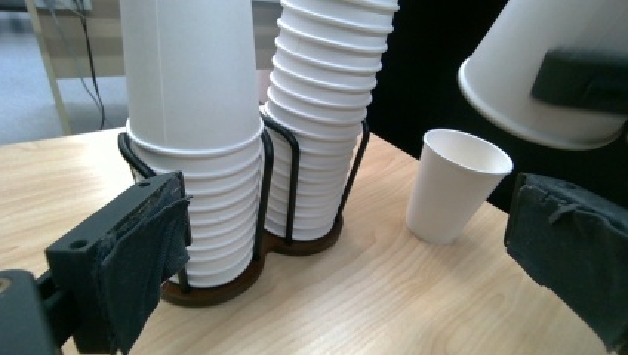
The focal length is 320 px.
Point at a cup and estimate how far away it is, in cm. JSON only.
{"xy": [467, 157], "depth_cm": 36.1}
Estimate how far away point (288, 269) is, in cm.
30.1
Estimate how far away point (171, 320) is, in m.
0.24
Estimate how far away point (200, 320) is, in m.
0.25
